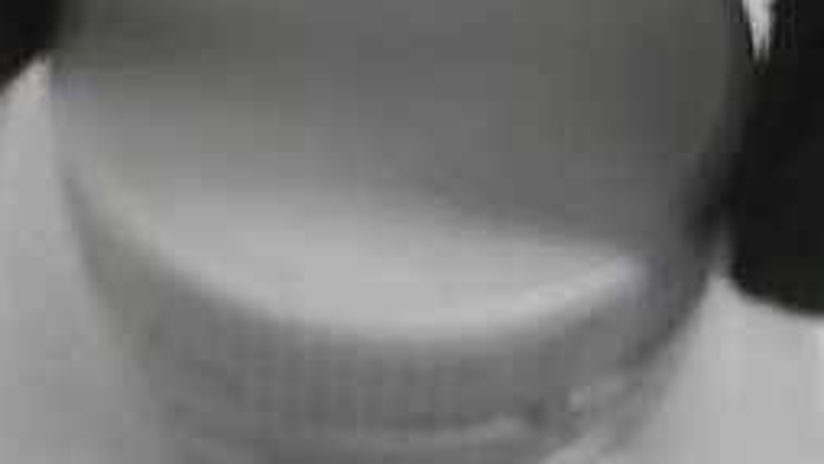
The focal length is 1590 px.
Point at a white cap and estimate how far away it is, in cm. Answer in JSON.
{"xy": [403, 69], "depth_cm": 8.1}
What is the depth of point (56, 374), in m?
0.092
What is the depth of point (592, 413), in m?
0.083
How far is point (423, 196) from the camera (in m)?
0.077
